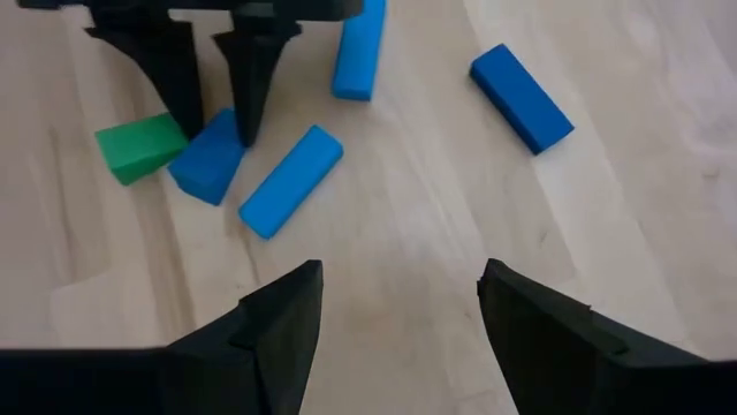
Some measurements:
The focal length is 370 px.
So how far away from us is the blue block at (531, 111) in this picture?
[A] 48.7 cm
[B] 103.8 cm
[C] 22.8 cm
C
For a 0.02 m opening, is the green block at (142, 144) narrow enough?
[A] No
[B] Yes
A
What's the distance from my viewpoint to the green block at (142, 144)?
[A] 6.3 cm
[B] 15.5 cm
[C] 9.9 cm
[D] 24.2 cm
D
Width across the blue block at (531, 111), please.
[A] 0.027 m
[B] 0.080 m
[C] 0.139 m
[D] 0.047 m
A
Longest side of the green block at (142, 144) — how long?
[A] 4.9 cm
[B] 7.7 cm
A
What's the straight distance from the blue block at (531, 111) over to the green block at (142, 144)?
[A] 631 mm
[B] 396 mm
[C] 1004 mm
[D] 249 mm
D
